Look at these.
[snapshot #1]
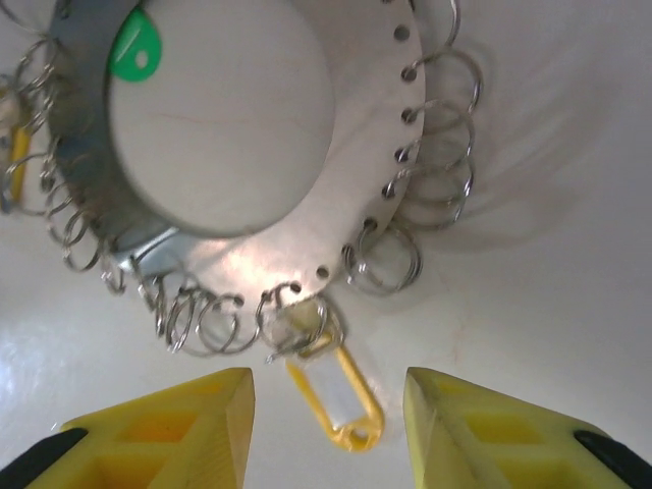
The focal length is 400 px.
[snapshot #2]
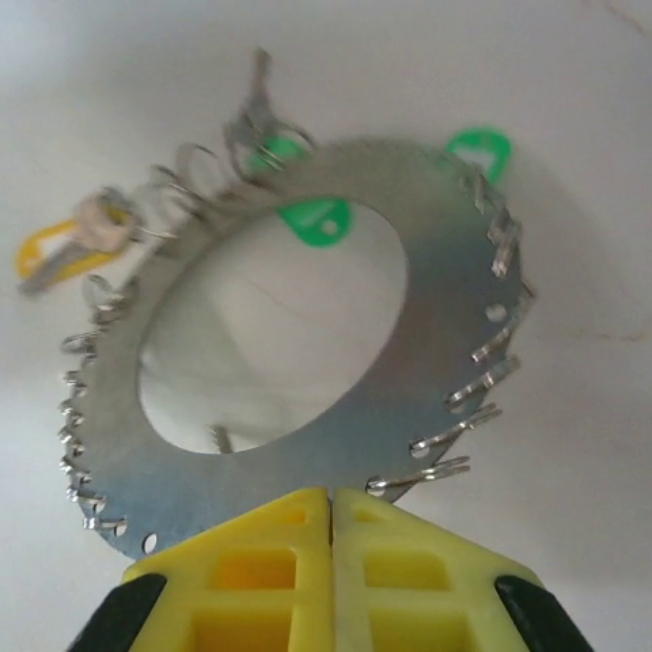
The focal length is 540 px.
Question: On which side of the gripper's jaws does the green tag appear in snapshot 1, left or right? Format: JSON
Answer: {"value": "left"}

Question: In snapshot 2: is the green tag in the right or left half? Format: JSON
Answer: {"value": "right"}

